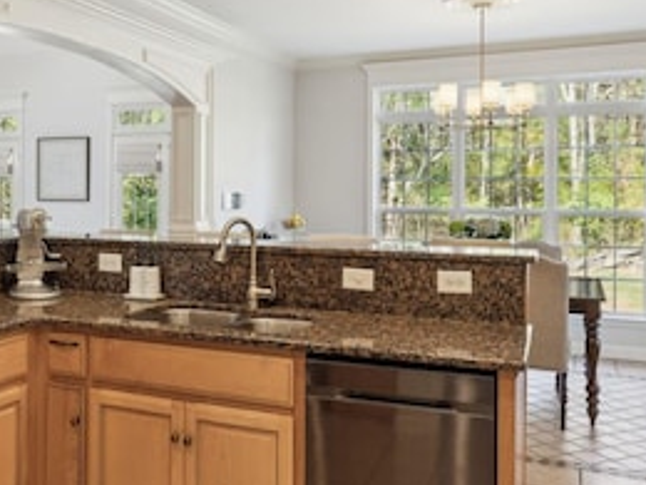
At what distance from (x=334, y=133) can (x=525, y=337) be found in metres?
4.78

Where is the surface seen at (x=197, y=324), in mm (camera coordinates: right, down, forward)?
(-508, 318, 2869)

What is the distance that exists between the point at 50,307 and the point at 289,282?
993mm

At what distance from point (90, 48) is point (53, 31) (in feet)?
1.24

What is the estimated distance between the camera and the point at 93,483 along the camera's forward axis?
8.77ft

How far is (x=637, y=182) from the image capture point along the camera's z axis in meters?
6.32

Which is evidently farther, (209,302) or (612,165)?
(612,165)

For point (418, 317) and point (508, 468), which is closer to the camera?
point (508, 468)

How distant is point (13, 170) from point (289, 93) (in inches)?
116

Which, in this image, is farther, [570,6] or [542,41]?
[542,41]

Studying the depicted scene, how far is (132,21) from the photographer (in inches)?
179

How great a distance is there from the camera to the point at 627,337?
6.32 m

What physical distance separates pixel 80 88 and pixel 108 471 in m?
5.09

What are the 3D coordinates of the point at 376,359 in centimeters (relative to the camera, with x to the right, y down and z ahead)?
(16, 35, 228)

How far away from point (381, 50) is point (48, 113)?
3352 mm

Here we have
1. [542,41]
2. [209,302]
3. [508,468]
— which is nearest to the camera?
[508,468]

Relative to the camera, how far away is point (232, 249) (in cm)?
312

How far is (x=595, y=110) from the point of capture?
6.33m

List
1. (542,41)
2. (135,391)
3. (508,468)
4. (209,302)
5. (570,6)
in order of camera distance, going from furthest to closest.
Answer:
(542,41) > (570,6) > (209,302) > (135,391) > (508,468)

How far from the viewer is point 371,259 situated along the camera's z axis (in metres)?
2.89

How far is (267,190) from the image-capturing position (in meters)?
6.58

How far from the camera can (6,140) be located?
721 cm

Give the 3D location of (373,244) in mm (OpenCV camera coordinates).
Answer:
(207, 1, 3135)
